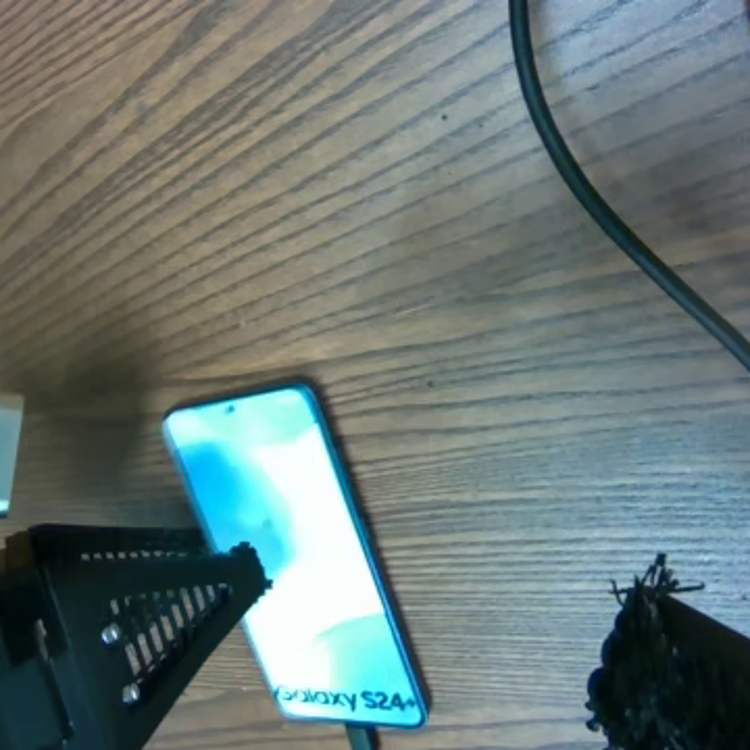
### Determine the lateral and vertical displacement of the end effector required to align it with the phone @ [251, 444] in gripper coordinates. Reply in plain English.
To line the gripper up with the phone @ [251, 444] in its own frame, it should move 1.7 centimeters to the left and 6.8 centimeters down.

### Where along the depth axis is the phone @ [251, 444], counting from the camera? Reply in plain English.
From where the picture was taken, the phone @ [251, 444] is about 27.1 centimeters away.

